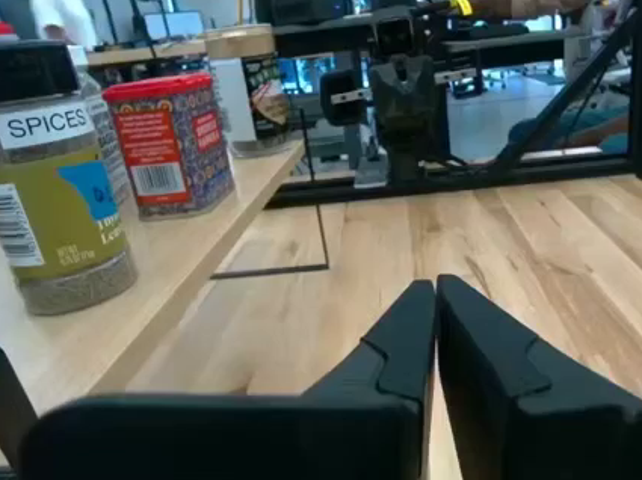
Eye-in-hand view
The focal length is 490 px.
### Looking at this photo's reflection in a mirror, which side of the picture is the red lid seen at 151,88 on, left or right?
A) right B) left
A) right

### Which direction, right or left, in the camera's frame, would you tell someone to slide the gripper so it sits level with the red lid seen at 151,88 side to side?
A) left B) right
A) left

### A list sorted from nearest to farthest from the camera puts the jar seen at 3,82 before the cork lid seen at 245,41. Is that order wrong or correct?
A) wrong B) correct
B) correct

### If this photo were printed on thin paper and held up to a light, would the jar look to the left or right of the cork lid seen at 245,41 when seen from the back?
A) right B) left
A) right

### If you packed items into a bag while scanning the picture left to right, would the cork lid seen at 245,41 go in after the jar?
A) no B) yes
B) yes

